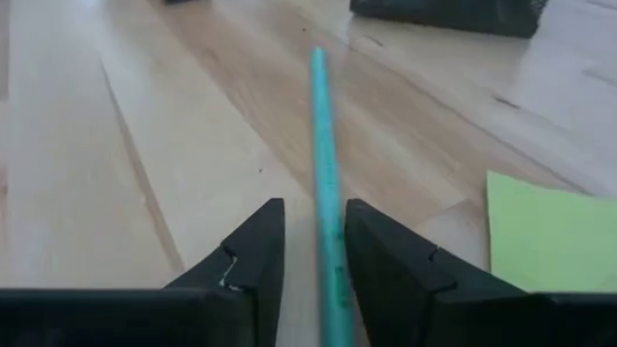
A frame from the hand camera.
fingers to the teal pen at column 334, row 293 how far
In cm, please. Tell me briefly.
Answer:
About 2.3 cm from the teal pen at column 334, row 293.
